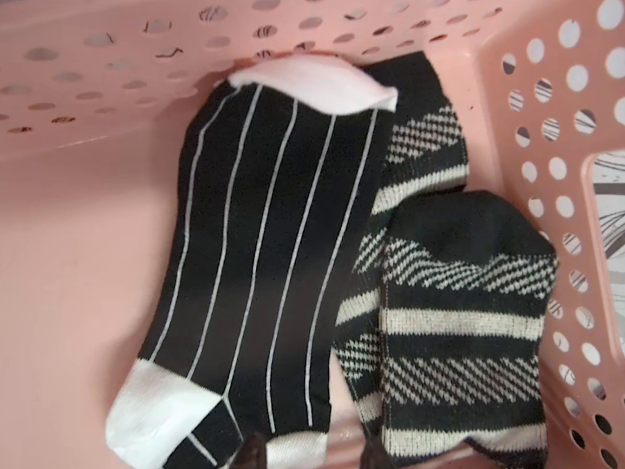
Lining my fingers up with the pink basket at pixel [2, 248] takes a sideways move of 125 mm to the left.
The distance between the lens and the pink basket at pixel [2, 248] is 164 mm.
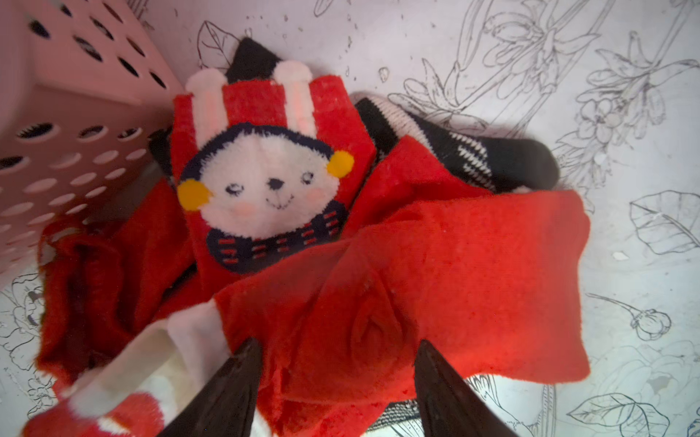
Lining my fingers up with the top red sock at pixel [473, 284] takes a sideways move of 54 mm to the right.
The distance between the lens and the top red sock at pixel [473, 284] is 98 mm.
